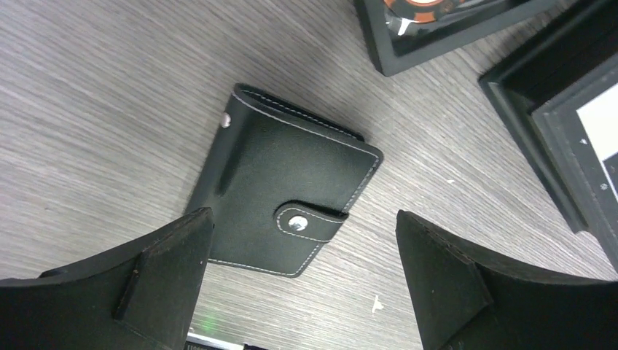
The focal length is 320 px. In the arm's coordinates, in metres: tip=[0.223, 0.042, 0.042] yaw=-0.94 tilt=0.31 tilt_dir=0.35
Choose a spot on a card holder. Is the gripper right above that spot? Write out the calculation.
Card holder: pixel (290, 167)
Going straight down, the gripper lands at: (300, 194)
Error right in the picture: about -0.004 m
Error up in the picture: about 0.017 m
Picture right, in the arm's axes = (cos(yaw), sin(yaw)) = (cos(-0.94), sin(-0.94)) = (0.590, -0.808)
Picture up, in the arm's axes = (-sin(yaw), cos(yaw)) = (0.808, 0.590)
Move = error right * picture right + error up * picture up = -0.004 * (0.590, -0.808) + 0.017 * (0.808, 0.590) = (0.011, 0.013) m
Target = tip + move = (0.223, 0.042) + (0.011, 0.013) = (0.234, 0.055) m
Length of the move = sqrt(0.011^2 + 0.013^2) = 0.017 m
Lined up (within 0.02 m)? 0.017 < 0.02, so yes
